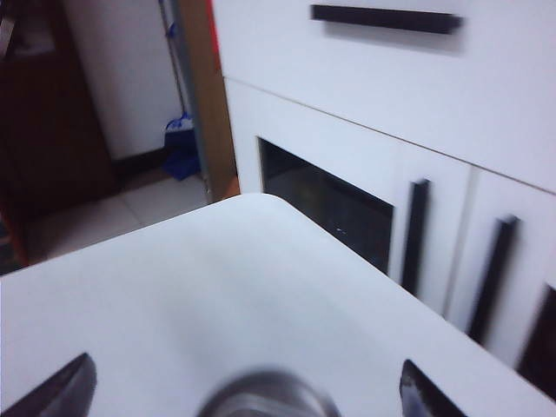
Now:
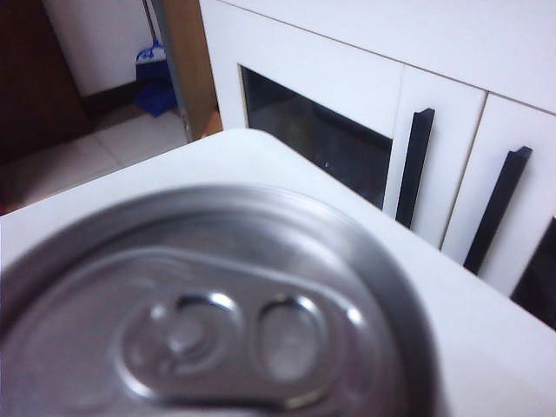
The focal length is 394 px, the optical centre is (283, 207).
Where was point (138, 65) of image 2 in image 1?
[167, 134]
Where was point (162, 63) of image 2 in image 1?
[189, 132]
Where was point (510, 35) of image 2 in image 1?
[491, 119]
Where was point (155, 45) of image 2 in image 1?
[184, 116]
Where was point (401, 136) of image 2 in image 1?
[402, 204]
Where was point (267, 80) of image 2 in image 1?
[282, 151]
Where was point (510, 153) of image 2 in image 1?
[500, 222]
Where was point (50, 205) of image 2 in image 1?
[78, 259]
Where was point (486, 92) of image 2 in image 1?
[472, 165]
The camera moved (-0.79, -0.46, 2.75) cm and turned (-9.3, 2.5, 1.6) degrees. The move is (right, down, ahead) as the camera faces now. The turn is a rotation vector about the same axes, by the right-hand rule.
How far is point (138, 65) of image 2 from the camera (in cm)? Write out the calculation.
Same point in image 1: (167, 134)
Lens distortion: small
Corrected for the turn = (167, 134) rotated by (9.3, -2.5, -1.6) degrees = (139, 67)
Parallax in y = 67 - 65 = 2 px, too small to triangulate
Depth by eye ≈ 208.8 cm
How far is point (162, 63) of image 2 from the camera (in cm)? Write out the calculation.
Same point in image 1: (189, 132)
Lens distortion: small
Corrected for the turn = (189, 132) rotated by (9.3, -2.5, -1.6) degrees = (163, 65)
Parallax in y = 65 - 63 = 2 px, too small to triangulate
Depth by eye ≈ 209.1 cm
